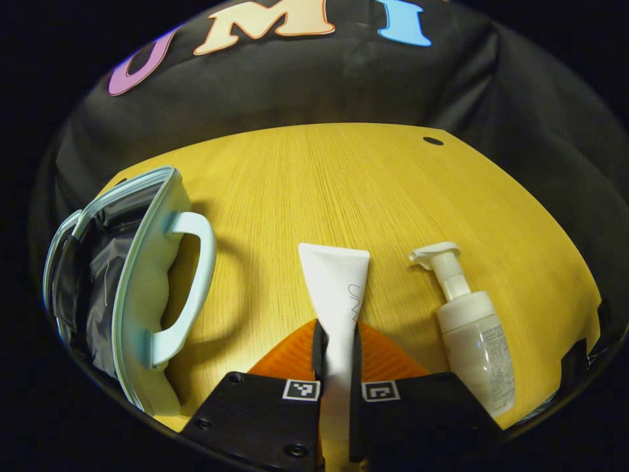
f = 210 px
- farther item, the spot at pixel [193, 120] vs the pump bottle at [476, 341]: The spot at pixel [193, 120].
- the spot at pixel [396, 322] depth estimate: 15 centimetres.
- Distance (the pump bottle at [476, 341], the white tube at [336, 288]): 11 centimetres.
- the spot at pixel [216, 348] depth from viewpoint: 14 centimetres.
